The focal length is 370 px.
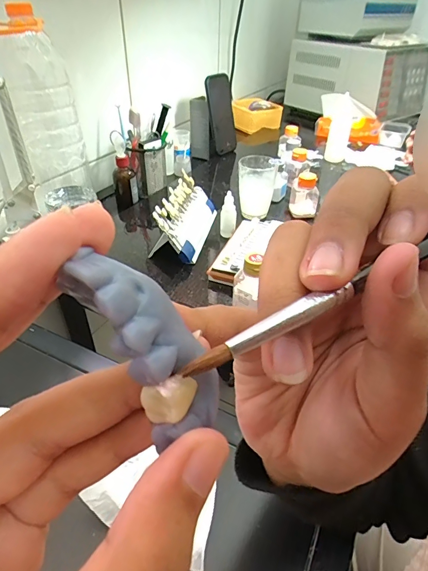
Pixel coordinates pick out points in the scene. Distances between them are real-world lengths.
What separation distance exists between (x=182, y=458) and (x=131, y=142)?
70.6 cm

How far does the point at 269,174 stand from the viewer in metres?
0.609

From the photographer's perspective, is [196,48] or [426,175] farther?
[196,48]

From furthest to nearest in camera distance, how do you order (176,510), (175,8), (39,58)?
1. (175,8)
2. (39,58)
3. (176,510)

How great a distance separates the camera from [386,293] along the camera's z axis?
0.300ft

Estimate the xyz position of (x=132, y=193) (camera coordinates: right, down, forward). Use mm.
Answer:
(-155, -176, 698)

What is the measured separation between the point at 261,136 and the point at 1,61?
0.788 m

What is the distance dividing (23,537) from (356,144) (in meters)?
1.082

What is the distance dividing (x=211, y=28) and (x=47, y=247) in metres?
1.108

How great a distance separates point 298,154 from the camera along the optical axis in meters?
0.726

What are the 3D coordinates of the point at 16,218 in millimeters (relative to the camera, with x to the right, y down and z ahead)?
(-282, -96, 525)

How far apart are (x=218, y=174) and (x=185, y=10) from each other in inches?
17.63

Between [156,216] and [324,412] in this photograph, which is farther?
[156,216]

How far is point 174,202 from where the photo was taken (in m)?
0.543

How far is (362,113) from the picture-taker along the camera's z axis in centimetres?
98.9

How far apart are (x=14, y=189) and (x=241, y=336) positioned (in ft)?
1.732

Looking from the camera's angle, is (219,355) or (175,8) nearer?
(219,355)

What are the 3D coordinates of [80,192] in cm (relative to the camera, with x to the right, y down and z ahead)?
(-23.3, -16.2, 63.8)

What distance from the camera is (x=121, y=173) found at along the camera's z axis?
0.674 meters

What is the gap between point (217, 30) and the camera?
0.960 meters

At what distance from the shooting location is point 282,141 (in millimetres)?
866

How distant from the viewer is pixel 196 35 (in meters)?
0.975

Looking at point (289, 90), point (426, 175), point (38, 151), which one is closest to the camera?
point (38, 151)
